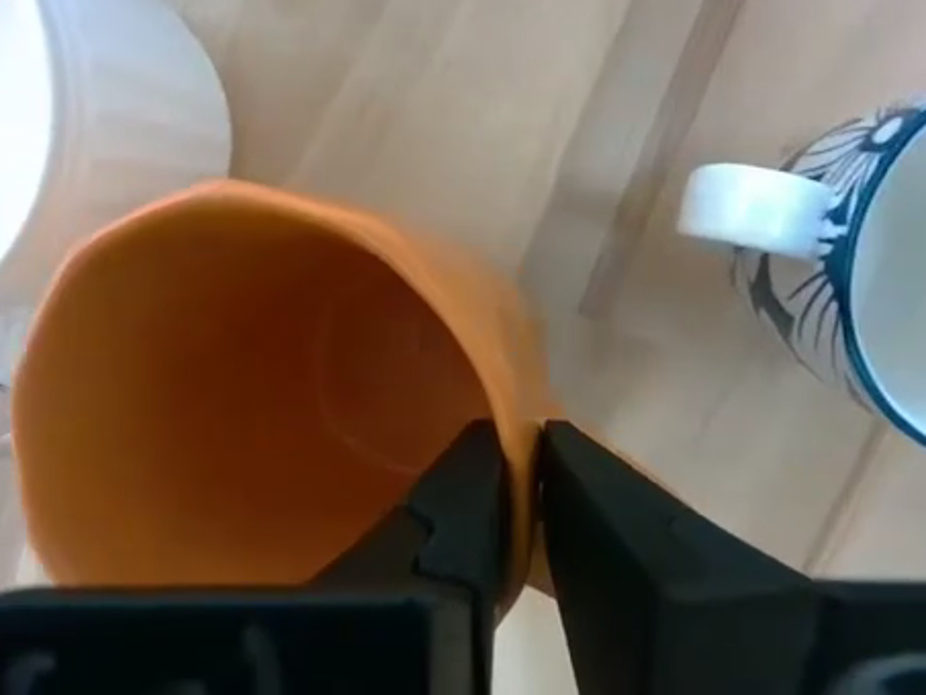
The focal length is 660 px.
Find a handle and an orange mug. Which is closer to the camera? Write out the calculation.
Handle: pixel (753, 207), depth ≈ 13.9 cm
Orange mug: pixel (276, 344), depth ≈ 16.5 cm
Compare the depths: 13.9 < 16.5
Closer: handle
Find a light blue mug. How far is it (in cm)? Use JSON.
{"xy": [916, 238], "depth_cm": 13.2}
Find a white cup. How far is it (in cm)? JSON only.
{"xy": [13, 109], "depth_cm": 10.7}
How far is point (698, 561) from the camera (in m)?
0.062
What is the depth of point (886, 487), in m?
0.246
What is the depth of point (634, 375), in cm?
24.5
